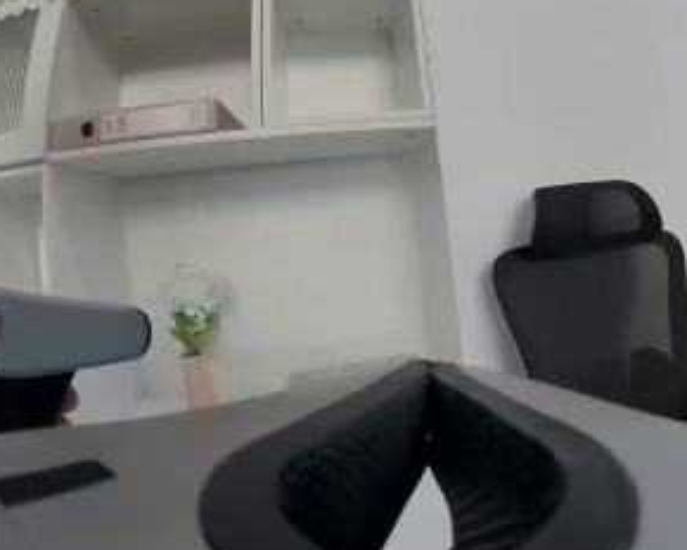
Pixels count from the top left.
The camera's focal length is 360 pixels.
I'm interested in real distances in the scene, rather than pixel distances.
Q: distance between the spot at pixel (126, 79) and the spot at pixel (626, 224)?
Around 49.9 inches.
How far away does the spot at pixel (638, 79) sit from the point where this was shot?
Around 29.2 inches.
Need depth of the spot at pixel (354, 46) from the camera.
Around 29.1 inches.
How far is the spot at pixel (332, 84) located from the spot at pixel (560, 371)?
Around 33.2 inches.
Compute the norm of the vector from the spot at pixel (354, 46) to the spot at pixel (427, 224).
Around 18.3 inches.
